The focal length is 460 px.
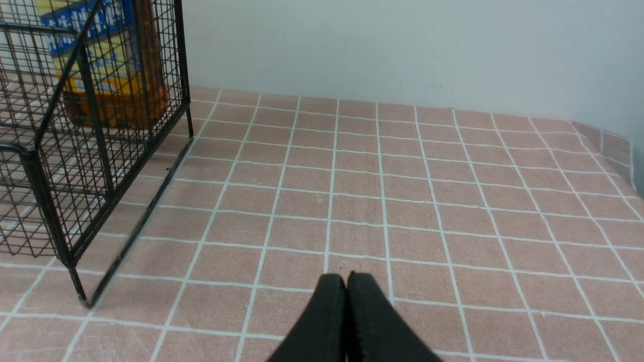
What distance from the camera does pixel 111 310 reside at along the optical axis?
302 millimetres

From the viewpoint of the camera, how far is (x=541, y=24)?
20.52 inches

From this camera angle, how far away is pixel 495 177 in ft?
1.528

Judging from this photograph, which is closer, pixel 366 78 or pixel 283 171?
pixel 283 171

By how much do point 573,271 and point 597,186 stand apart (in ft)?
0.486

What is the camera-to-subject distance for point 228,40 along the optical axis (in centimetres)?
55.0

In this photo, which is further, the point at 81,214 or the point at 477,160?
the point at 477,160

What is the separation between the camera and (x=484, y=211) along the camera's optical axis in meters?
0.418

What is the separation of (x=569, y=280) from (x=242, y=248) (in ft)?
0.836

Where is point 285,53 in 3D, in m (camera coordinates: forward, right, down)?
(0.556, -0.057, -0.166)

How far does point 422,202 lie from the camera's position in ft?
1.388

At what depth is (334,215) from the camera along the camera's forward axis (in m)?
0.399

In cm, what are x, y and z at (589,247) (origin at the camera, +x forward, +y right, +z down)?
(38.8, 21.8, 4.9)

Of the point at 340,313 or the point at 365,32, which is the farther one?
the point at 365,32

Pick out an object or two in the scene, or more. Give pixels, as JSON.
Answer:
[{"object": "rack", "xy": [50, 201]}]

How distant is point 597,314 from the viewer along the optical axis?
1.075ft

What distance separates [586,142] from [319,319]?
1.816 ft

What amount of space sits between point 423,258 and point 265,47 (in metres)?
0.333
